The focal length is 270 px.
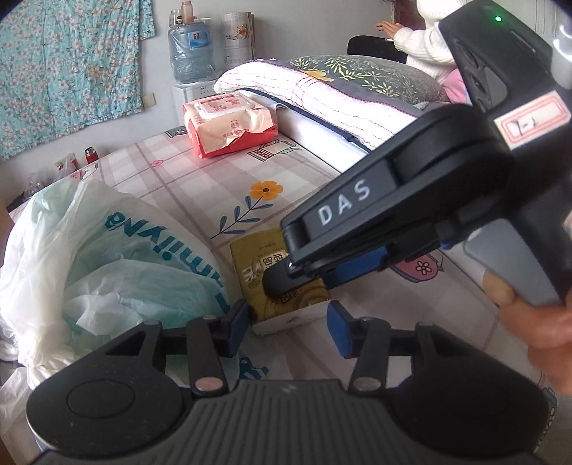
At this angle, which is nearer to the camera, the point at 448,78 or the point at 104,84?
the point at 448,78

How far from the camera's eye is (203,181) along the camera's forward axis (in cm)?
32.1

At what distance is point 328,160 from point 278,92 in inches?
6.00

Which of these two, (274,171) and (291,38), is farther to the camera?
(291,38)

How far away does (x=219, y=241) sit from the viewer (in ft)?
0.793

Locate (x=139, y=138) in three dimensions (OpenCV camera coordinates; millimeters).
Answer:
(-1017, -729, 1504)

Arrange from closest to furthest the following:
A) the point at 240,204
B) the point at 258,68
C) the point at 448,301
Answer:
the point at 448,301, the point at 240,204, the point at 258,68

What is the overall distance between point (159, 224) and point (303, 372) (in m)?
0.127

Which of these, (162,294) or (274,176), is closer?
(162,294)

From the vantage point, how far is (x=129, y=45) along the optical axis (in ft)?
3.467

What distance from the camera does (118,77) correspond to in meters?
1.146

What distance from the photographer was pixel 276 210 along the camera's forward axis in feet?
0.889

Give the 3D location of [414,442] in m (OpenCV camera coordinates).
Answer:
(0.025, 0.039, 0.039)

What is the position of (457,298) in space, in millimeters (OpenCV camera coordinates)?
(142, 44, 194)

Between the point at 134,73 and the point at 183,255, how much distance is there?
174.9 cm

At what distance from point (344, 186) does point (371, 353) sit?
0.055 metres

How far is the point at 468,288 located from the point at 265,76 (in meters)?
0.424

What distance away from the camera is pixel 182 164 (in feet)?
1.174

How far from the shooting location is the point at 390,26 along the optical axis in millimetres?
581

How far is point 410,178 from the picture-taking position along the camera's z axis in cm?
7.0

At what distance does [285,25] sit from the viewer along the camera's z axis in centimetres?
147.9

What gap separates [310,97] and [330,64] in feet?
0.507

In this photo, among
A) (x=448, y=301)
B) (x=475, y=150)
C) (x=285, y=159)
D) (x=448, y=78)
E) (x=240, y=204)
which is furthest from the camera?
(x=448, y=78)
